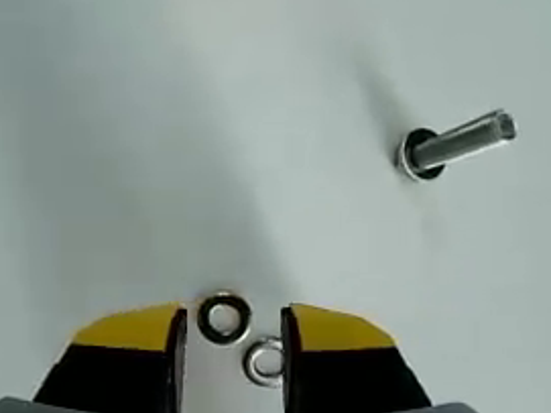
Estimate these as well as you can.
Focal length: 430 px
The distance between the lens and the point at (37, 43) is 5.8 in.
The estimated depth of the point at (64, 218) from the camera is 5.8 in.
In camera coordinates, the point at (537, 251) has a depth of 6.8 in.
The point at (391, 106) has a depth from the camera of 6.5 in.
Looking through the camera, the point at (135, 25) is about 6.0 in away.
In this image, the depth of the point at (513, 261) is roughly 6.7 in.
Measured point to point, the point at (360, 257) and the point at (391, 106) are 2.4 in apart.
As the crow flies, the point at (64, 218) to the point at (37, 43) is 2.9 in.
